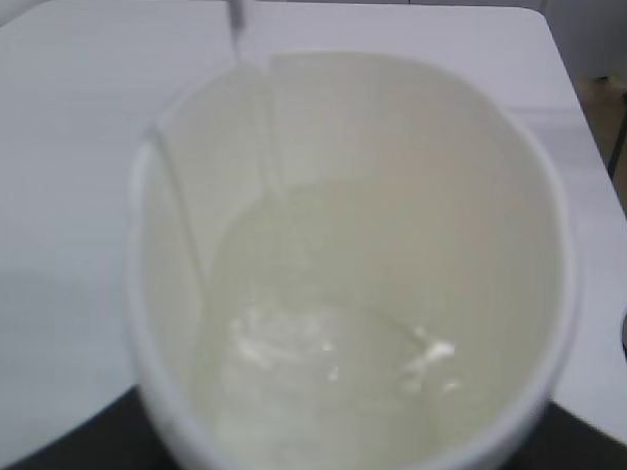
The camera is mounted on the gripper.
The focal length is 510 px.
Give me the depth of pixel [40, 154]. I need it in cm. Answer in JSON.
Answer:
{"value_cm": 35.5}
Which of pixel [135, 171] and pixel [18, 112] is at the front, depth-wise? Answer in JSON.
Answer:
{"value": "pixel [135, 171]"}
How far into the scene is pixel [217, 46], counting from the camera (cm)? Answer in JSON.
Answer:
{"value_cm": 47.7}
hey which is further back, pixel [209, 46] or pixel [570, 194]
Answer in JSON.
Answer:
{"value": "pixel [209, 46]"}
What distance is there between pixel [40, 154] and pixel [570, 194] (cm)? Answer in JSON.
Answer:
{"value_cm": 34.3}
